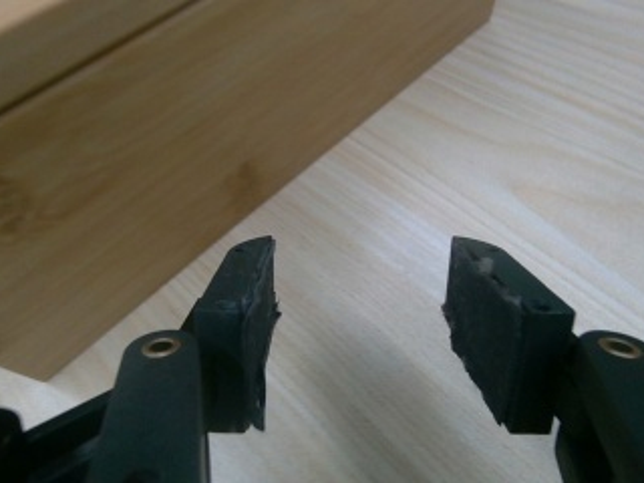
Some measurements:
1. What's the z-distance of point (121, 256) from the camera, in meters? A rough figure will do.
0.12 meters
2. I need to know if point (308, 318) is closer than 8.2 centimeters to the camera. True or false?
false
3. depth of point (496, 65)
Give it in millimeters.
187 millimeters
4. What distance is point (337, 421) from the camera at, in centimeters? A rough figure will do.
12 centimeters
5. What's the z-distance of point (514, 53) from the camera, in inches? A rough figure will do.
7 inches
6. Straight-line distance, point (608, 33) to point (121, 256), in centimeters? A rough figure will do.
22 centimeters
